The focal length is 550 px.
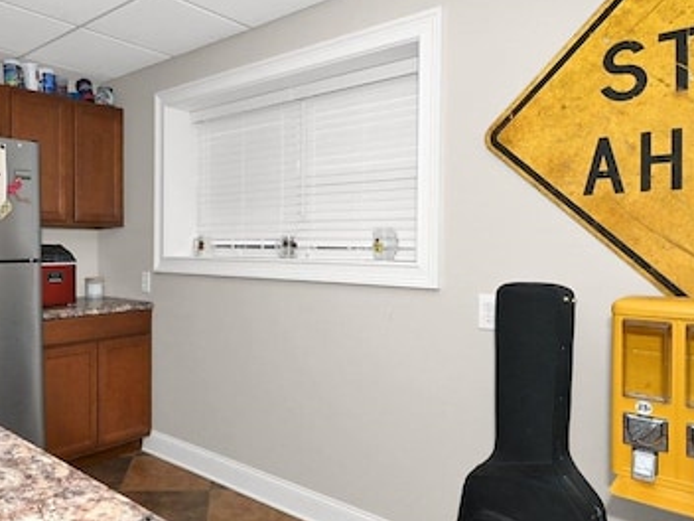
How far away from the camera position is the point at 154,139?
327 centimetres

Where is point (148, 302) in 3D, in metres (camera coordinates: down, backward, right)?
(0.27, -3.33, -1.26)

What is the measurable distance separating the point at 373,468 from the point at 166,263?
1.66 m

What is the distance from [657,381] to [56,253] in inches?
116

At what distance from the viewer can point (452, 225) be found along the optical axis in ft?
7.57

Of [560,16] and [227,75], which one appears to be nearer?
[560,16]

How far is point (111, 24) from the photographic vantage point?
262 cm

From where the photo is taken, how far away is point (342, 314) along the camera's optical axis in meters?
2.59

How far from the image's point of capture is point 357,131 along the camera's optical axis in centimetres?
280

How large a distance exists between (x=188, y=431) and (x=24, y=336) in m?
1.12

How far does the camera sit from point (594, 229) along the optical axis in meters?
2.03

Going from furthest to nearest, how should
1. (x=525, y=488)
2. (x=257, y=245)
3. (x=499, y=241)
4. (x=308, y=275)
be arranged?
(x=257, y=245), (x=308, y=275), (x=499, y=241), (x=525, y=488)

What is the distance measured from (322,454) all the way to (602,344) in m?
1.30

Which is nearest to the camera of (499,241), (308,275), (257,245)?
(499,241)

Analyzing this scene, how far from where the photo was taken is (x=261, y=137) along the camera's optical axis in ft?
10.3

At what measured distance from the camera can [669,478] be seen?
1682 millimetres

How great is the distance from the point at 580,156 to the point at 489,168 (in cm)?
30

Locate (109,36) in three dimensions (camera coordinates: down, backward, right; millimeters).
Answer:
(-1208, -2763, -1280)

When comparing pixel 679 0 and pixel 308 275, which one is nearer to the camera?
pixel 679 0

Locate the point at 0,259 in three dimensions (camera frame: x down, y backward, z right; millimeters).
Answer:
(-3, -2407, -1673)

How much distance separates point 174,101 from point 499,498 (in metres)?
2.63

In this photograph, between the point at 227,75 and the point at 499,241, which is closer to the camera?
the point at 499,241

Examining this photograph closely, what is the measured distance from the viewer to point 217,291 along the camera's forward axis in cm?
303
